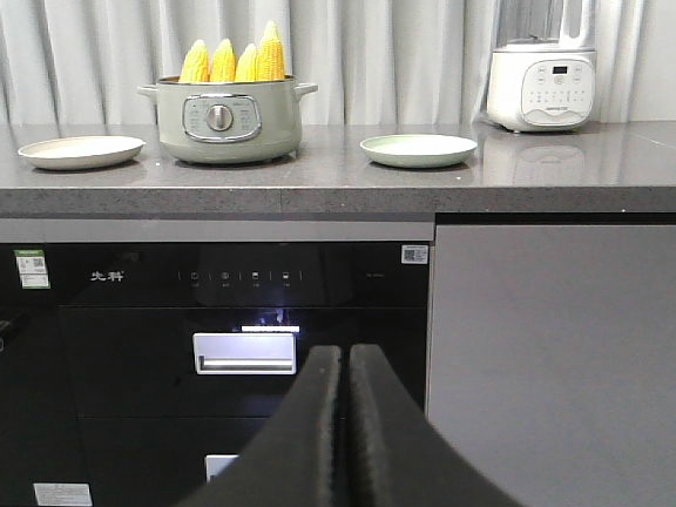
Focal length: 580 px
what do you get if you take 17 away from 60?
it's 43

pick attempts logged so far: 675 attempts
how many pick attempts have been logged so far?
675 attempts have been logged so far.

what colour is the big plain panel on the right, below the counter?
the big panel on the right is grey.

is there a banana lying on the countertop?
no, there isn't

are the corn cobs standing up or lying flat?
the corn cobs are standing upright.

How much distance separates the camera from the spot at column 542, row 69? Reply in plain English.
The range from the camera to the spot at column 542, row 69 is 116.9 centimetres.

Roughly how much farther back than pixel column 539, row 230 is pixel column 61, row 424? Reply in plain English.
Subtracting the depth of pixel column 539, row 230 from that of pixel column 61, row 424 gives 16.4 centimetres.

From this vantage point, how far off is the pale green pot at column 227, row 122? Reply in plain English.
The camera sees the pale green pot at column 227, row 122 at a depth of 90.5 centimetres.

